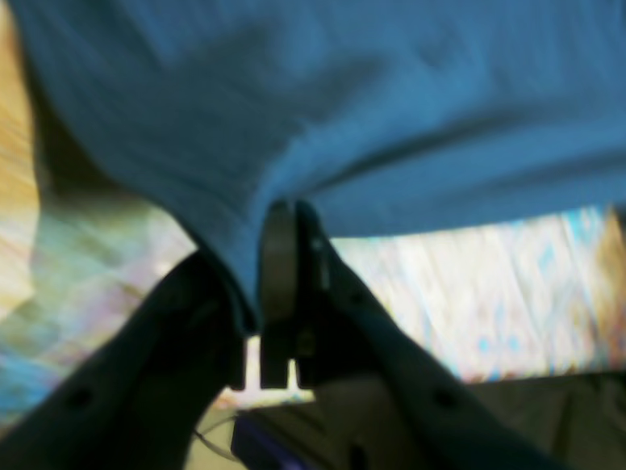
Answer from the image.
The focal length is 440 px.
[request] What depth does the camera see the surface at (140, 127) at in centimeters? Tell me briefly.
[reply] About 15.2 cm from the camera.
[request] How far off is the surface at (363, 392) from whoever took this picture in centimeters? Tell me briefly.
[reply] About 7.5 cm from the camera.
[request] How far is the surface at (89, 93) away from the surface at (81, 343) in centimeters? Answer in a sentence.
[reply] I'd say 9.0 cm.
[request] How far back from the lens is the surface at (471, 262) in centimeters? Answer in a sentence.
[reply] The surface at (471, 262) sits about 30.9 cm away.
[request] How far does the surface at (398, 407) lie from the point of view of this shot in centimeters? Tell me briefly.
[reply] 6.3 cm from the camera.
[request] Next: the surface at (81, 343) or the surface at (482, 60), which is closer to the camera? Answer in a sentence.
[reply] The surface at (81, 343) is closer.
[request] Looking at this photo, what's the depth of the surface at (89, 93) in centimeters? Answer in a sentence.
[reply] I'd estimate 14.5 cm.
